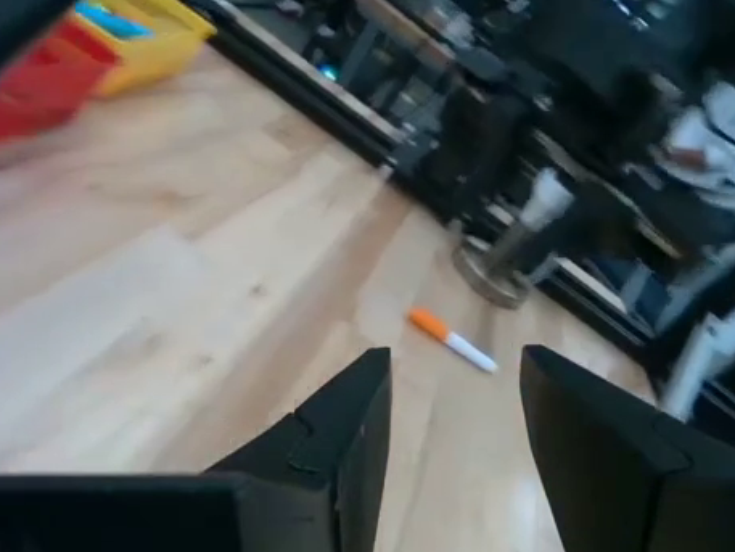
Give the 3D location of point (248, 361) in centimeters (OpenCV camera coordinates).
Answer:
(-6.7, 4.9, 30.4)

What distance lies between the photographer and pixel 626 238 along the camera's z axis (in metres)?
0.281

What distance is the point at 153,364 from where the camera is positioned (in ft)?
0.887

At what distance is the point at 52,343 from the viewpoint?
0.250 metres

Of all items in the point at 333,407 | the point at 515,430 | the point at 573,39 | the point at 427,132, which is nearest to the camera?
the point at 333,407

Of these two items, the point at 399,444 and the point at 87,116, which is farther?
the point at 87,116

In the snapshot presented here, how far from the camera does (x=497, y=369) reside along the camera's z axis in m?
0.447

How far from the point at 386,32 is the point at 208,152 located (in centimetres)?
150.3

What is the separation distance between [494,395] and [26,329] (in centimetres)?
31.4

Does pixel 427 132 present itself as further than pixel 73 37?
Yes

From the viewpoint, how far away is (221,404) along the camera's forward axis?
27.4 cm

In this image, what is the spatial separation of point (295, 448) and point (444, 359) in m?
0.359

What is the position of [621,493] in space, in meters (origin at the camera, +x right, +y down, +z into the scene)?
(0.033, 0.028, 0.064)

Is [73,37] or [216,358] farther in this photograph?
[73,37]

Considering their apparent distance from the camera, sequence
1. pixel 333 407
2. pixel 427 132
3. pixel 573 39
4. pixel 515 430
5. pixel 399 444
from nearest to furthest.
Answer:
pixel 333 407 < pixel 573 39 < pixel 399 444 < pixel 515 430 < pixel 427 132

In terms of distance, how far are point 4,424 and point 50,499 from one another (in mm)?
219

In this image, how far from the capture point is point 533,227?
52.2 cm

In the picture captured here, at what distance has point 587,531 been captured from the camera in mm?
74

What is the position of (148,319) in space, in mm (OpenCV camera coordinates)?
(-116, 23, 289)

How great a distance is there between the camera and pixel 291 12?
408.4 centimetres

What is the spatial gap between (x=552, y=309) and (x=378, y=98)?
93.29 inches

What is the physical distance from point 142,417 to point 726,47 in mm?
332

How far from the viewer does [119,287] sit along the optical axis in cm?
29.6
